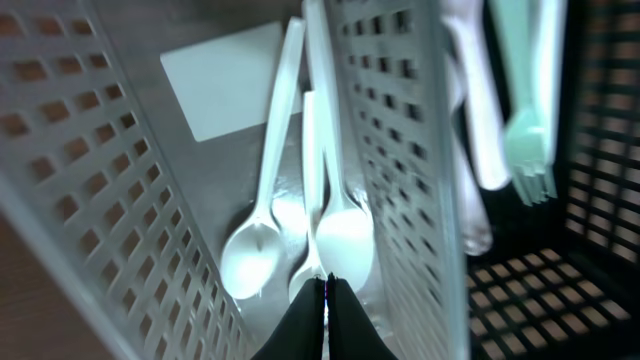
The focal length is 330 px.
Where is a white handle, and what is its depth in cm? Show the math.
Position in the image: (483, 114)
Edges: (466, 104), (497, 98)
Span in pixels = √((497 − 466)² + (104 − 98)²) = 32 px
True span ≈ 1.8 cm
Distance from the camera = focal length × true span / span in pixels = 330 × 1.8 / 32 = 18.6 cm
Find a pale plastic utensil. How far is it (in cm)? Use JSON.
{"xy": [254, 248], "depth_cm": 20.3}
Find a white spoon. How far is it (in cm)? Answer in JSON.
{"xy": [474, 220], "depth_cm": 21.8}
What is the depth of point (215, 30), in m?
0.154
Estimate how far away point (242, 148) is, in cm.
17.8
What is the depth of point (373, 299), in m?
0.238
